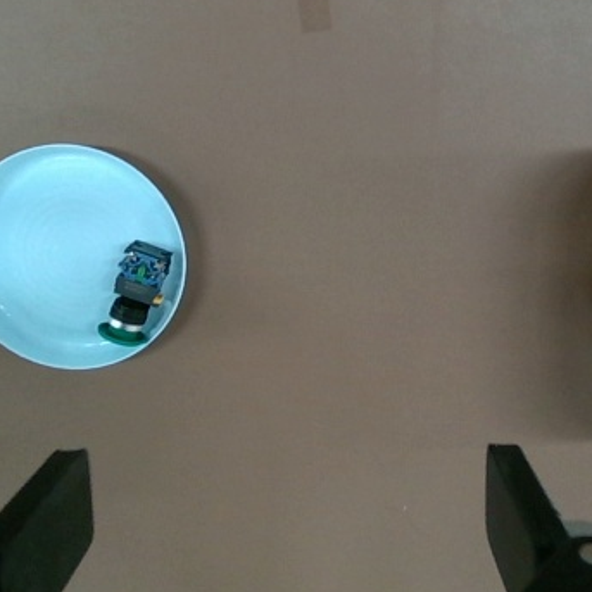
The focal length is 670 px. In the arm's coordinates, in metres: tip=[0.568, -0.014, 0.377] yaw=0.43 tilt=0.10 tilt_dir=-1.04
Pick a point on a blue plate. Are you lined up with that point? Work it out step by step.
Blue plate: at (44, 228)
Going straight down, the gripper lands at: (317, 195)
Error right in the image ≈ -0.223 m
Error up in the image ≈ -0.022 m
Image right, in the arm's axes = (cos(yaw), sin(yaw)) = (cos(0.43), sin(0.43)) = (0.909, 0.417)
Image up, in the arm's axes = (-sin(yaw), cos(yaw)) = (-0.417, 0.909)
Move = error right · image right + error up · image up = -0.223 · (0.909, 0.417) + (-0.022) · (-0.417, 0.909) = (-0.194, -0.113) m
New position = tip + move = (0.568, -0.014) + (-0.194, -0.113) = (0.374, -0.127) m
Length of the move = √((-0.194)² + (-0.113)²) = 0.225 m
Lined up (within 0.02 m)? 0.225 ≥ 0.02, so no
